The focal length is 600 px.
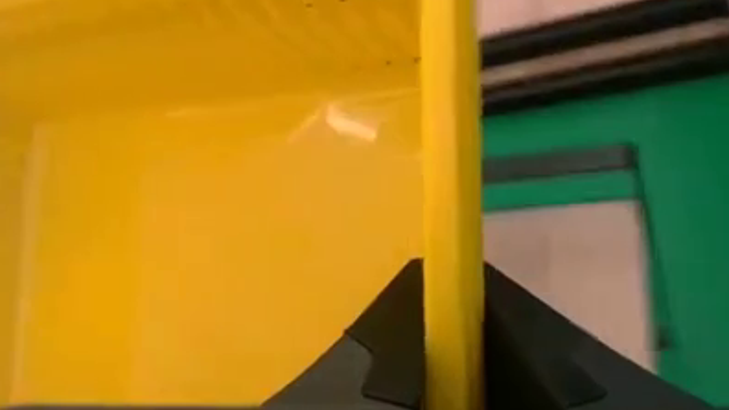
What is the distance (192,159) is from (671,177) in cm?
31.4

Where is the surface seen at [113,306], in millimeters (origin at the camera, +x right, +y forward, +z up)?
(-73, 180, -30)

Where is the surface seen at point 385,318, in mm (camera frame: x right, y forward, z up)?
(3, 80, -15)

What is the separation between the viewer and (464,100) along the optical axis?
0.294 ft

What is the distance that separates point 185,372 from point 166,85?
0.263 ft

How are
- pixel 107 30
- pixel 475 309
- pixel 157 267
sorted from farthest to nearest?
pixel 157 267 > pixel 107 30 > pixel 475 309

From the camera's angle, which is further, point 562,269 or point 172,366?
point 562,269

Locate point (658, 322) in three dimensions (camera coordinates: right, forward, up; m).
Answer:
(0.166, 0.328, -0.067)

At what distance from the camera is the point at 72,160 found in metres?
0.191

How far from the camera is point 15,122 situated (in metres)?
0.195

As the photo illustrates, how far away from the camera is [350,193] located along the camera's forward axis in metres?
0.158

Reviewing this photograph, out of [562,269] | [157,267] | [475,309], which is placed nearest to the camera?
[475,309]

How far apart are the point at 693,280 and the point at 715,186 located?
0.213 ft

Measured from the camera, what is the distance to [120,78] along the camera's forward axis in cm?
16.8

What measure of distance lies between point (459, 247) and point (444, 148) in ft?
0.046

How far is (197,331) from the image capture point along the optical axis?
16.8 cm

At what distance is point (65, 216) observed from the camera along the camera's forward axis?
0.190 metres

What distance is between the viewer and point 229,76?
0.528ft

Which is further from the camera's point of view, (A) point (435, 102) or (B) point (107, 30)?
(B) point (107, 30)

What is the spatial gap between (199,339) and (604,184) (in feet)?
1.007

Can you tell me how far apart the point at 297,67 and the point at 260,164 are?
3.1 cm

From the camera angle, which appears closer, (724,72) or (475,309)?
(475,309)

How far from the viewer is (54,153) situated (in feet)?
0.638
